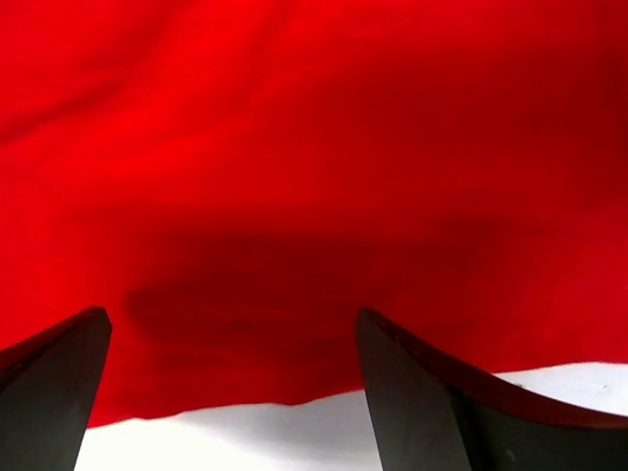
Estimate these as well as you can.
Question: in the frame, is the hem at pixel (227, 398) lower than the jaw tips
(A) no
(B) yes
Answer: B

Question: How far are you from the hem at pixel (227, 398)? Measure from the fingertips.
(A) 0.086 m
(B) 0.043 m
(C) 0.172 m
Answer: B

